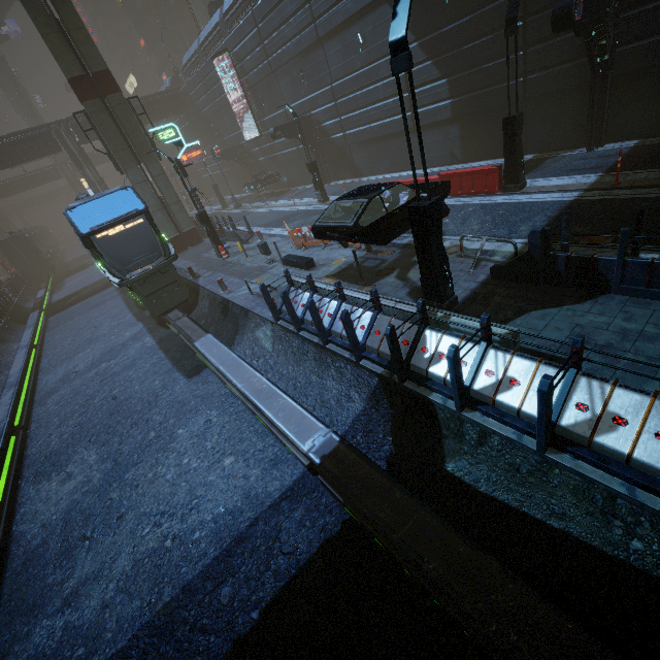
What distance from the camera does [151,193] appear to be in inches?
816

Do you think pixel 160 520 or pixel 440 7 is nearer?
pixel 160 520

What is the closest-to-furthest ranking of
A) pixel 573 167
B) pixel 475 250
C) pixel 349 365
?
pixel 349 365
pixel 475 250
pixel 573 167

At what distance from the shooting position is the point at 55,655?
530cm

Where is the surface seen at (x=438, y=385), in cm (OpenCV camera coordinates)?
(186, 94, 564)

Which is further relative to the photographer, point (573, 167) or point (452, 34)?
point (452, 34)

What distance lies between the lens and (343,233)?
8680mm

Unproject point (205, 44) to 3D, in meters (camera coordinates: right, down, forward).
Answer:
(-11.23, -25.77, 29.83)

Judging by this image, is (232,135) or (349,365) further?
(232,135)

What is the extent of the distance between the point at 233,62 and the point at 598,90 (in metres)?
26.6

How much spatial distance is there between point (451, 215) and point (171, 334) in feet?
41.2

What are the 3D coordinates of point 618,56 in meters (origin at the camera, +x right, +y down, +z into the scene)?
(10.19, -9.68, 11.67)

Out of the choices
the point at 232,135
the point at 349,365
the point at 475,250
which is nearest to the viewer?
the point at 349,365

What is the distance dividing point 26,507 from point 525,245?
14.6 meters

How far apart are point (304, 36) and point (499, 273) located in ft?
73.6

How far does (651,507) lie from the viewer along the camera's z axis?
11.6 ft

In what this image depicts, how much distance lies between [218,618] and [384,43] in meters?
23.9

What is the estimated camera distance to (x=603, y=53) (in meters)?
11.4

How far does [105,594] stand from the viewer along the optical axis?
5.86 m

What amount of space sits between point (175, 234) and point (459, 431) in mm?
22387

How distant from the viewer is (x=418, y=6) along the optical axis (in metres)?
15.6

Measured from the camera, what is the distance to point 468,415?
16.9ft

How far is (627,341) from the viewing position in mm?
5344
